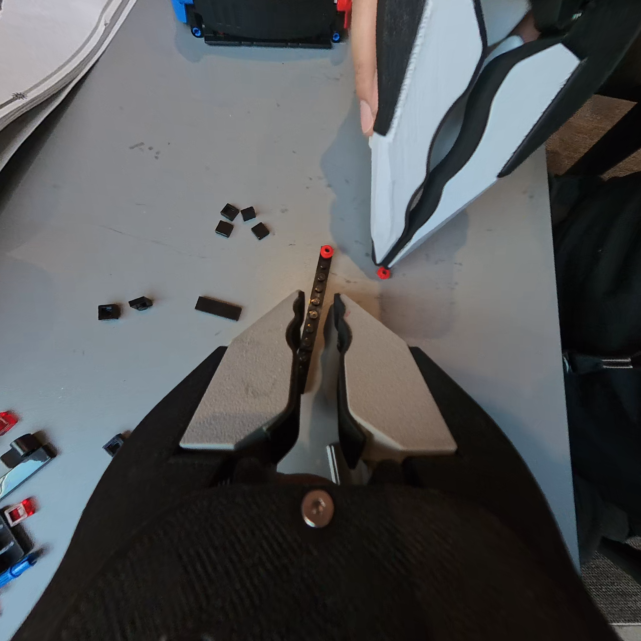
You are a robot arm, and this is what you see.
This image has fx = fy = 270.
The long black strip near x=313, y=319 sits 0.16 m from the camera.
From the viewpoint of this photo, the grey table near x=145, y=114 is 0.17 m away.
When the point at x=332, y=54 and the desk near x=173, y=166 are compared by camera distance, the farther is the point at x=332, y=54.
Of the two, the point at x=354, y=420 and the small red stud near x=383, y=273, the farther is the small red stud near x=383, y=273.
Relative to the camera, the point at x=24, y=346 sits at a depth of 0.14 m.
